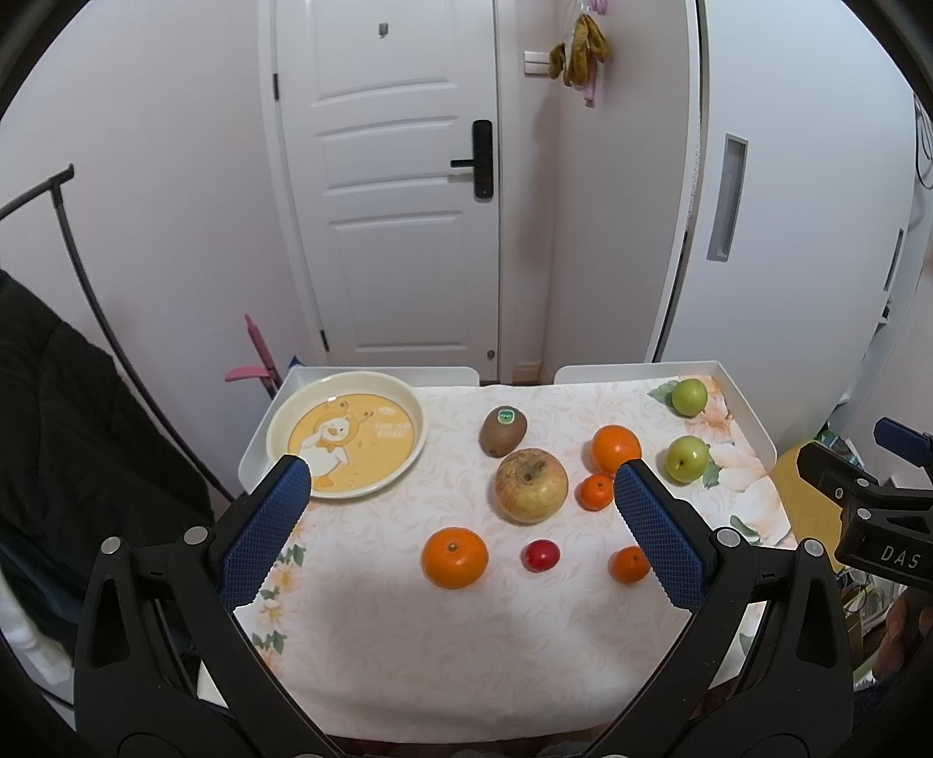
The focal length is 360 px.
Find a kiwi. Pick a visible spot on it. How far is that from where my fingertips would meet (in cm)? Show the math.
Where the fingertips would meet: pixel (464, 451), depth: about 13.1 cm
Kiwi: pixel (503, 430), depth: about 38.4 cm
Forward = object depth - fingertip depth = 38.4 - 13.1 = 25.3 cm
Right of the fingertips: about 4.2 cm
Down from the fingertips: about 4.5 cm
Distance = sqrt(forward^2 + right^2 + down^2) = sqrt(25.3^2 + 4.2^2 + 4.5^2) = 26.0 cm
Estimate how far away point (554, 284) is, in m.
1.232
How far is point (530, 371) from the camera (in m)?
1.562
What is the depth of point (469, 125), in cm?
96.7
